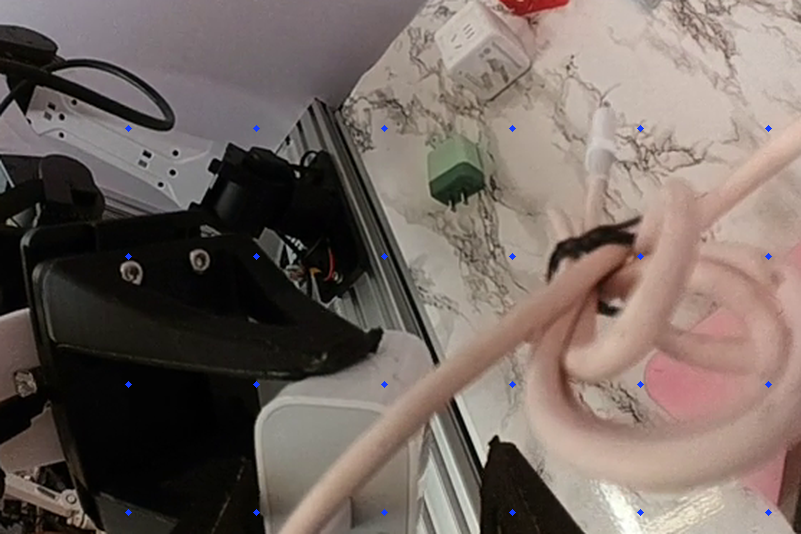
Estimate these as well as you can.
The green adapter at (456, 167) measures 4.7 cm across.
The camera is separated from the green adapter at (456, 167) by 38.6 cm.
